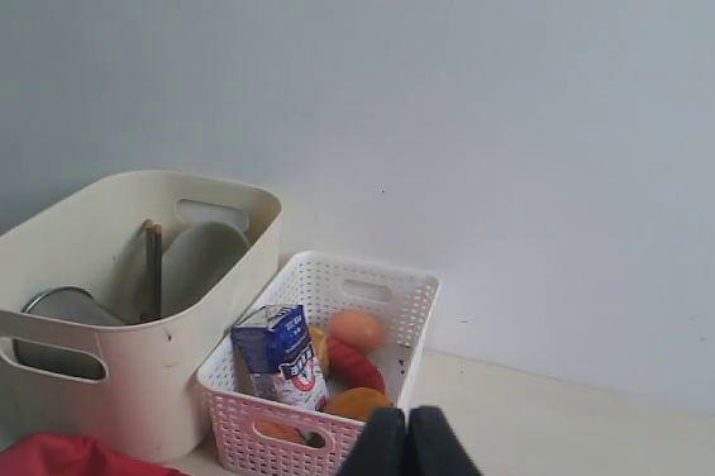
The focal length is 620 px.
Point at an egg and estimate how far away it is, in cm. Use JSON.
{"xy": [356, 328], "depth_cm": 60.8}
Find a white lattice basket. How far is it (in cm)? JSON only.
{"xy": [327, 284], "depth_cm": 62.9}
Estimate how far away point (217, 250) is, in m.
0.618
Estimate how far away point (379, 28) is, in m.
0.499
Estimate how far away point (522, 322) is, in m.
0.602
